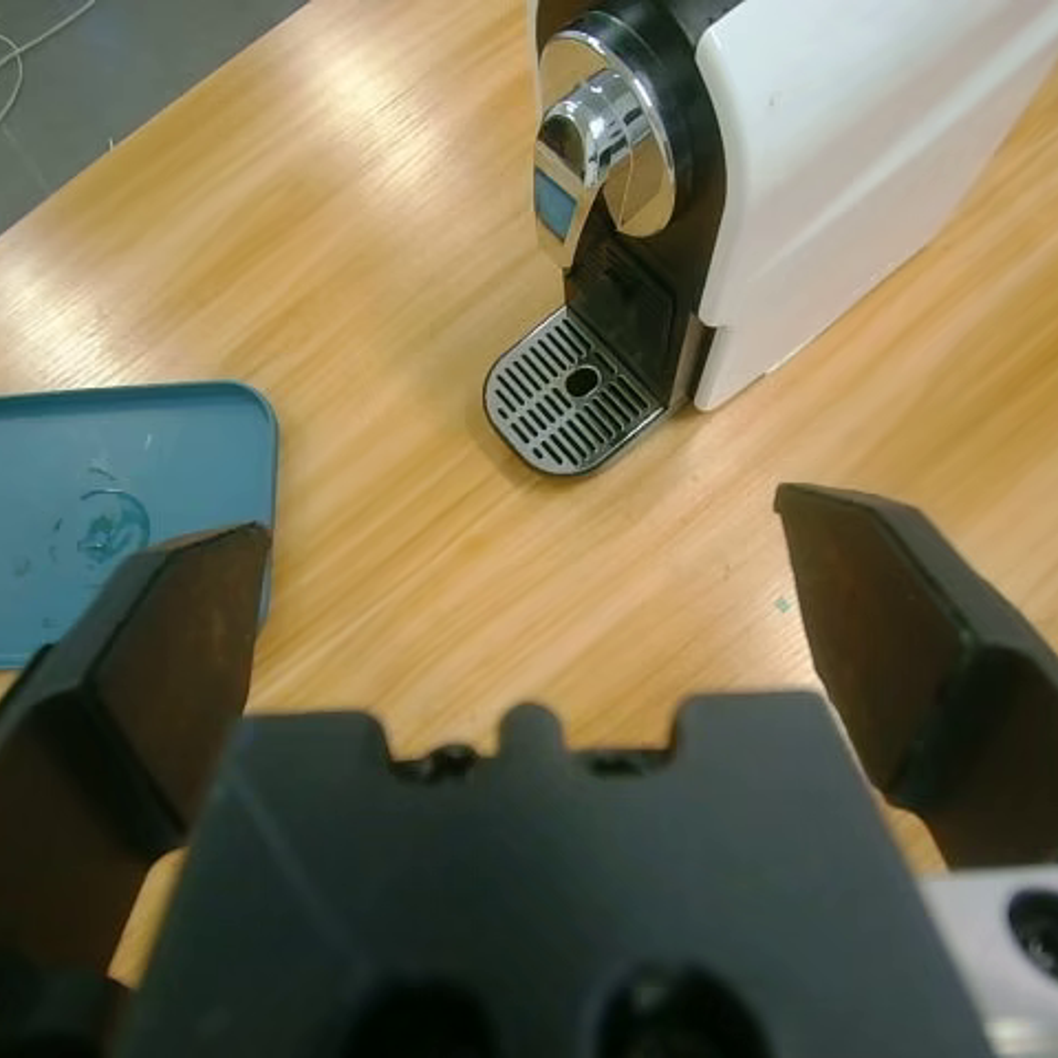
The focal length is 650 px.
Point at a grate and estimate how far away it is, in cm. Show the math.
Location: (567, 406)
Opposite edges: (512, 347), (612, 452)
Span in the image = √((612 − 512)² + (452 − 347)²) = 145 px
Actual span ≈ 8.2 cm
Depth = focal length × actual span ÷ span in the image = 650 × 8.2 ÷ 145 = 36.8 cm
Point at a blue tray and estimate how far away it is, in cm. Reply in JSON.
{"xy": [38, 490], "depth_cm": 40.4}
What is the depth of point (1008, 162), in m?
0.377
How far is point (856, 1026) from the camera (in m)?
0.038
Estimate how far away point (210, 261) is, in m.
0.425
